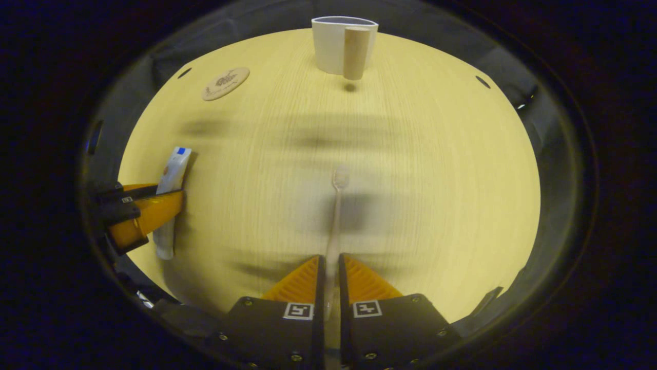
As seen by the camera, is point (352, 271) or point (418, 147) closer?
point (352, 271)

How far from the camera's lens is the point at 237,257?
14.5cm

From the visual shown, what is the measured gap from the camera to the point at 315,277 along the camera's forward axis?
0.106 m

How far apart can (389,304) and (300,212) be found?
11.7cm

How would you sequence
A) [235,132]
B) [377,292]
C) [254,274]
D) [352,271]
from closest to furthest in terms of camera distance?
[377,292] < [352,271] < [254,274] < [235,132]

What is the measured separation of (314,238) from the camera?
0.486 ft

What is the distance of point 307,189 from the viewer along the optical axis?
0.155m

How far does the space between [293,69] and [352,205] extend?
235mm

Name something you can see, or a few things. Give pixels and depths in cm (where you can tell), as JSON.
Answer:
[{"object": "wooden handle", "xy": [355, 51]}, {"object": "toothpaste tube", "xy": [172, 177]}, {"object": "pale toothbrush", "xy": [336, 215], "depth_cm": 15.0}, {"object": "white cup", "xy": [336, 43]}]

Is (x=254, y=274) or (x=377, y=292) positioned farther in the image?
(x=254, y=274)

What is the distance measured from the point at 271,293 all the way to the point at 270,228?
3.05 inches

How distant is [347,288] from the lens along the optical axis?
91 millimetres

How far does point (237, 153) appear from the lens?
0.161m

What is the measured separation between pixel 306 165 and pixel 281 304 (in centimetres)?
13.4

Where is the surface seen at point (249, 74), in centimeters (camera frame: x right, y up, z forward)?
(-13.2, 21.4, 18.1)

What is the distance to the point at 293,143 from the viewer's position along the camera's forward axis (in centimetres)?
16.2

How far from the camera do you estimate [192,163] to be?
0.160 metres

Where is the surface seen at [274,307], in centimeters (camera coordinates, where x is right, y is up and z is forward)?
(-2.9, -7.1, 6.2)
